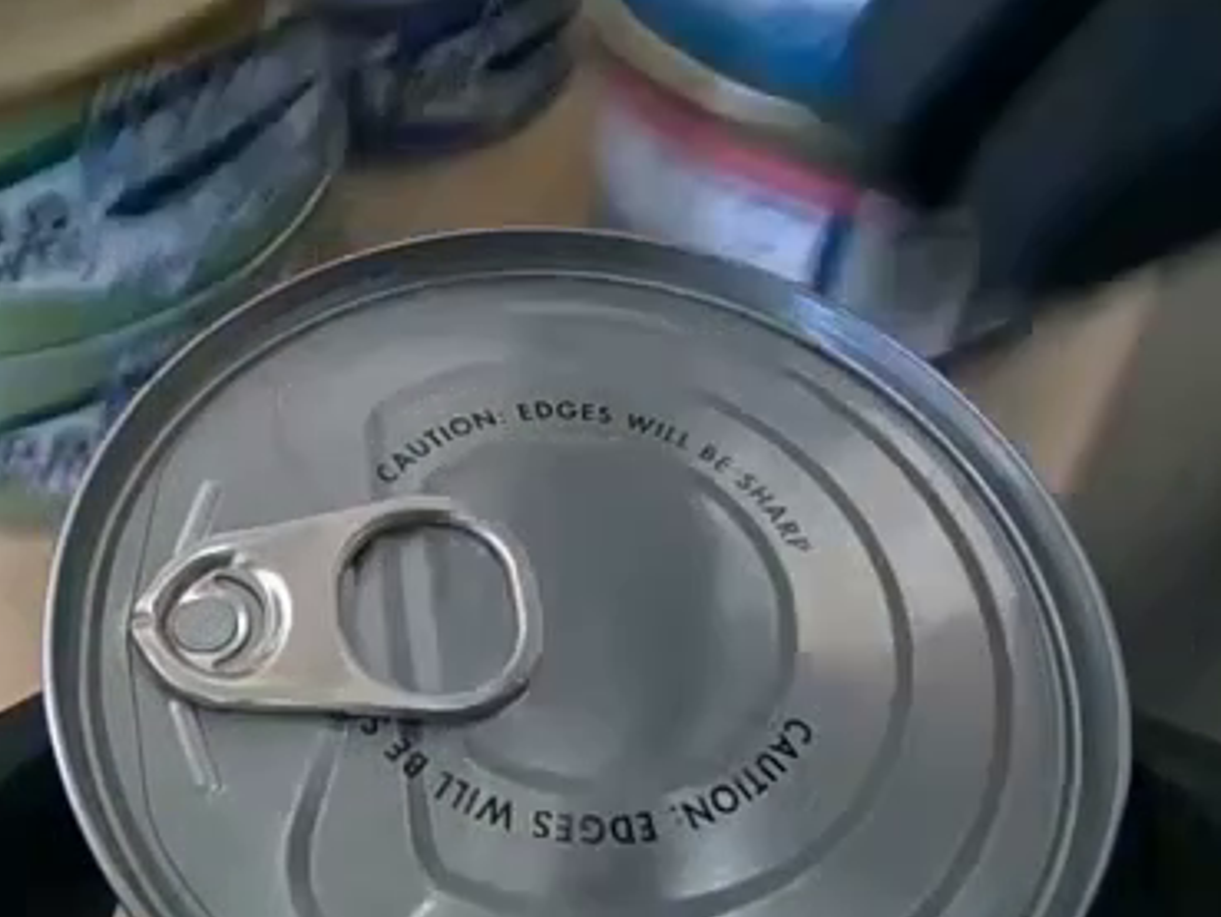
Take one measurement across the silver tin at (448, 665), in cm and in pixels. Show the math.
Actual size ~ 8.5 cm
Opposite edges: (44, 665), (1120, 665)
Apparent size = 1120 - 44 = 1076 px
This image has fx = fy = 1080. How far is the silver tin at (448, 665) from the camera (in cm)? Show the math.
Distance = focal length * actual size / apparent size = 1080 * 8.5 / 1076 = 8.5 cm
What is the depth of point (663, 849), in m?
0.080
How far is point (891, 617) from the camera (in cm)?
8.7
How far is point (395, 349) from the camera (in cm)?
10.1
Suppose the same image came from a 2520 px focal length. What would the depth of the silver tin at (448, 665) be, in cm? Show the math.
Distance = focal length * actual size / apparent size = 2520 * 8.5 / 1076 = 19.9 cm
